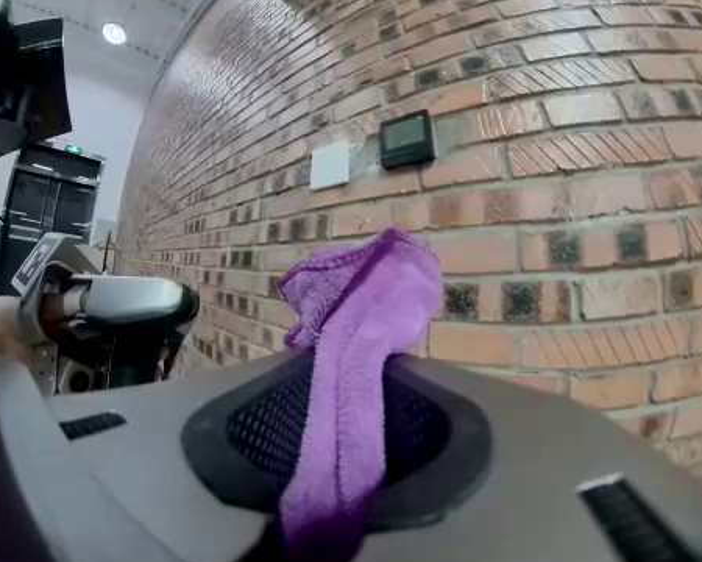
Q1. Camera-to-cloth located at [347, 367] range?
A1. 9 cm

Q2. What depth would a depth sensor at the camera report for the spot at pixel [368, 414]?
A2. 9 cm

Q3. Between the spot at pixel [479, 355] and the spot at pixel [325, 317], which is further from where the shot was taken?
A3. The spot at pixel [479, 355]

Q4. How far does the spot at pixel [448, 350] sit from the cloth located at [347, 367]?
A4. 27 cm

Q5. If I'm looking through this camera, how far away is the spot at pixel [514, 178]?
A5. 26 cm

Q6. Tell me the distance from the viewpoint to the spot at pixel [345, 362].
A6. 9 cm

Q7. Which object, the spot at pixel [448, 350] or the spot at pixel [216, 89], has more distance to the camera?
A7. The spot at pixel [216, 89]

